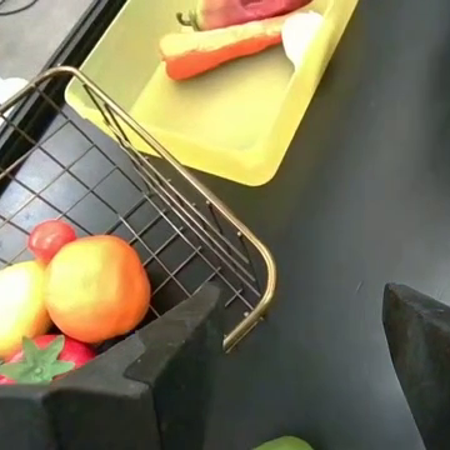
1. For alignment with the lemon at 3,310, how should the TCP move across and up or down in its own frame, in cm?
left: 19.9 / down: 9.6
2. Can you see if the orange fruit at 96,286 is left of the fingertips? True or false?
True
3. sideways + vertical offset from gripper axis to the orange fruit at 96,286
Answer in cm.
left: 12.4 / down: 7.1
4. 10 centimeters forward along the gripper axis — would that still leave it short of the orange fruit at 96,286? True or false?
True
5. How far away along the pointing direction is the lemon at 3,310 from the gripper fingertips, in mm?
151
